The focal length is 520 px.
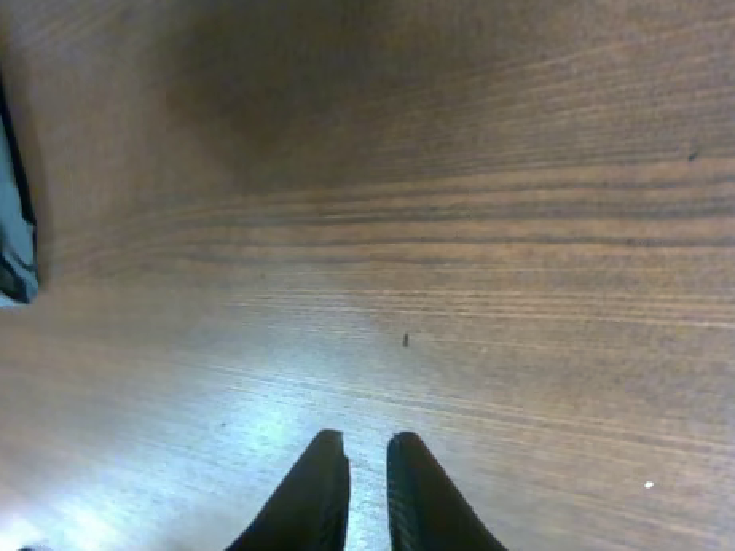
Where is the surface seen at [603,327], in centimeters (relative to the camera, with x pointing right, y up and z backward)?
(8.7, -1.9, -19.0)

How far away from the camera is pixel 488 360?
0.219 metres

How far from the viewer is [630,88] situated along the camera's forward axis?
17.3 centimetres

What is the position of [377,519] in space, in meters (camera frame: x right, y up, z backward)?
(0.005, -0.127, -0.270)

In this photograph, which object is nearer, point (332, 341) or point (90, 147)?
point (332, 341)

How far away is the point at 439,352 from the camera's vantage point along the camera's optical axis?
0.764 feet

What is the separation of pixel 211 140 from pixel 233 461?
0.201 meters

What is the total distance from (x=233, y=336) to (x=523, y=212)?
192 mm

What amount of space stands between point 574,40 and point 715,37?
0.042 meters

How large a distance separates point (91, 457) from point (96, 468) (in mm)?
11

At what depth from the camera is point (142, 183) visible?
13.54 inches

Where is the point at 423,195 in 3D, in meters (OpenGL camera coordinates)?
(0.024, 0.035, -0.224)

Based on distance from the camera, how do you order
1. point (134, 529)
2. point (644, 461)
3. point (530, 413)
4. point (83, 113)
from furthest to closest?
point (134, 529), point (83, 113), point (530, 413), point (644, 461)

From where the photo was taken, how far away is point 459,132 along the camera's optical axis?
210 mm

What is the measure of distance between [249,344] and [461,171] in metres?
0.166

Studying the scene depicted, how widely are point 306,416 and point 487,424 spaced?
0.107m

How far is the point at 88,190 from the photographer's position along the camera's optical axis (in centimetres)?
38.7

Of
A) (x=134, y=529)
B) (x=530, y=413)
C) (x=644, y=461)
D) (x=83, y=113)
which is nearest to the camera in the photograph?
(x=644, y=461)

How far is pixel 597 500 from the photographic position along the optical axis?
7.95 inches

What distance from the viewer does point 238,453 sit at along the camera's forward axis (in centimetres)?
32.9

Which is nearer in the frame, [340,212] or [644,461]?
[644,461]

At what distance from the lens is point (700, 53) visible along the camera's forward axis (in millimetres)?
160

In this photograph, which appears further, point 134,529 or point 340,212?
point 134,529
